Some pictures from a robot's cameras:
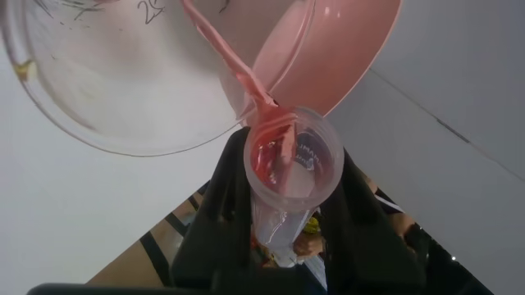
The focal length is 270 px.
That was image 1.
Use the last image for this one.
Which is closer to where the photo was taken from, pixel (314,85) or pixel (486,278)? pixel (314,85)
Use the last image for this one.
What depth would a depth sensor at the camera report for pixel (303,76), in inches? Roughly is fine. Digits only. 10
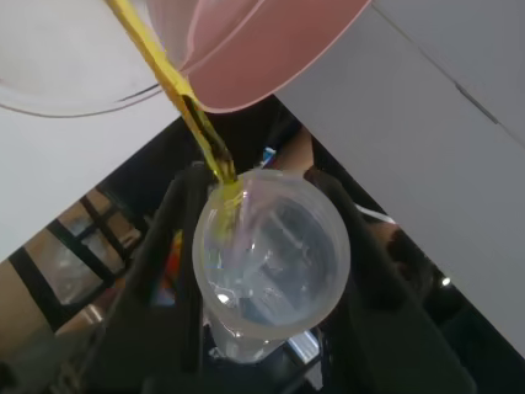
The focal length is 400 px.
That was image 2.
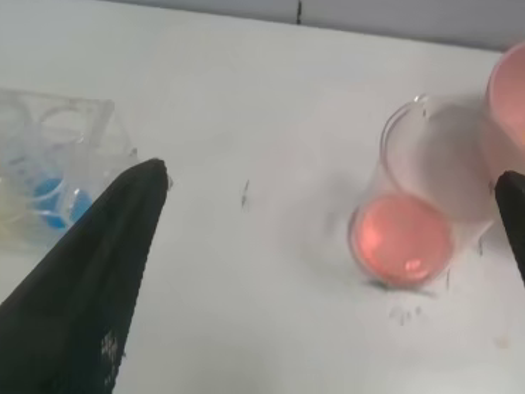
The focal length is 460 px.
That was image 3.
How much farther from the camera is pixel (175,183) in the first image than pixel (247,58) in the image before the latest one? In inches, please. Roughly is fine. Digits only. 3
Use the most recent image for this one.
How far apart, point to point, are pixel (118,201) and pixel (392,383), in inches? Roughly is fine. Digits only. 9
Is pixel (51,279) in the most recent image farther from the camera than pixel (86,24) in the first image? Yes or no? no
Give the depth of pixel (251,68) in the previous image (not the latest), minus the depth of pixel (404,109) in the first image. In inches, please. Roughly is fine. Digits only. -6
